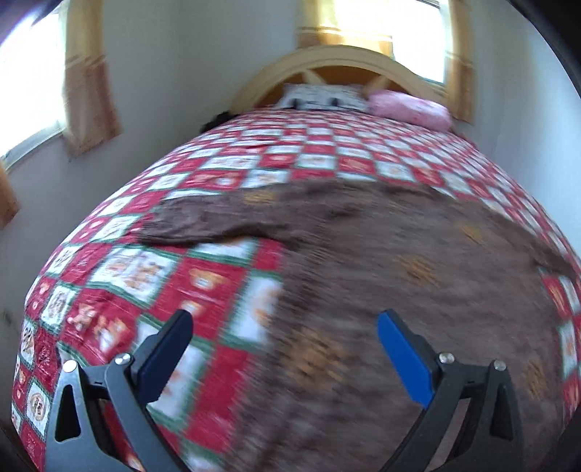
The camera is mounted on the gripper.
| the point at (308,317) camera distance | 19.4 cm |
| depth to the point at (267,119) | 101.0 cm |
| the point at (159,321) distance from lens | 19.5 cm |
